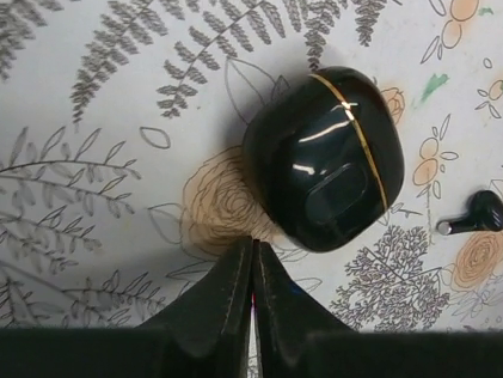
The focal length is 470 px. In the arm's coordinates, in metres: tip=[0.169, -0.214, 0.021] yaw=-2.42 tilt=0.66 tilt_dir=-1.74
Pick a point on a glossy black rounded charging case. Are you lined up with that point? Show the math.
Glossy black rounded charging case: at (321, 147)
Spot straight below the gripper: (250, 250)
Gap right in the image ≈ 0.009 m
Gap up in the image ≈ 0.041 m
Image right, in the arm's axes = (cos(yaw), sin(yaw)) = (cos(-2.42), sin(-2.42)) = (-0.751, -0.661)
Image up, in the arm's axes = (-sin(yaw), cos(yaw)) = (0.661, -0.751)
Move = gap right × image right + gap up × image up = 0.009 × (-0.751, -0.661) + 0.041 × (0.661, -0.751) = (0.020, -0.037) m
New position = tip + move = (0.169, -0.214) + (0.020, -0.037) = (0.189, -0.251) m
Distance to move = √(0.020² + (-0.037)²) = 0.042 m
Lined up (within 0.02 m)? 0.042 ≥ 0.02, so no
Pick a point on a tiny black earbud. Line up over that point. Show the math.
Tiny black earbud: at (486, 211)
Spot straight below the gripper: (250, 250)
Gap right in the image ≈ 0.111 m
Gap up in the image ≈ -0.013 m, ignoring height (the point only appears above the landing spot because of the viewpoint)
Image right, in the arm's axes = (cos(yaw), sin(yaw)) = (cos(-2.42), sin(-2.42)) = (-0.751, -0.661)
Image up, in the arm's axes = (-sin(yaw), cos(yaw)) = (0.661, -0.751)
Move = gap right × image right + gap up × image up = 0.111 × (-0.751, -0.661) + (-0.013) × (0.661, -0.751) = (-0.092, -0.064) m
New position = tip + move = (0.169, -0.214) + (-0.092, -0.064) = (0.077, -0.278) m
Distance to move = √((-0.092)² + (-0.064)²) = 0.112 m
Lined up before moving (within 0.02 m)? 0.112 ≥ 0.02, so no
